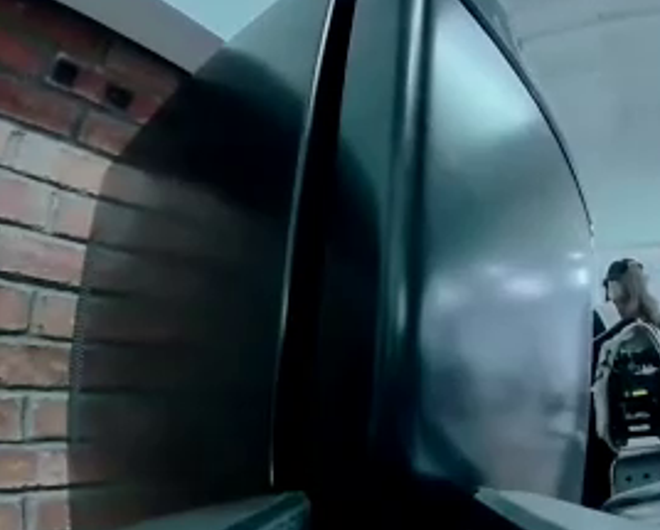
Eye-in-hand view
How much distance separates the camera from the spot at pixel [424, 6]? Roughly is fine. roughly 105 millimeters
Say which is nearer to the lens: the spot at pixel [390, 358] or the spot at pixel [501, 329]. the spot at pixel [390, 358]
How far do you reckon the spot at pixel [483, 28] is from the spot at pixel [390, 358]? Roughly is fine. roughly 125 millimeters
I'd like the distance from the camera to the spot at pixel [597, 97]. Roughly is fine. roughly 2210 millimeters
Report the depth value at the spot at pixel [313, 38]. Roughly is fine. roughly 121 millimeters
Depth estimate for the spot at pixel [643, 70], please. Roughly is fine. roughly 1828 millimeters
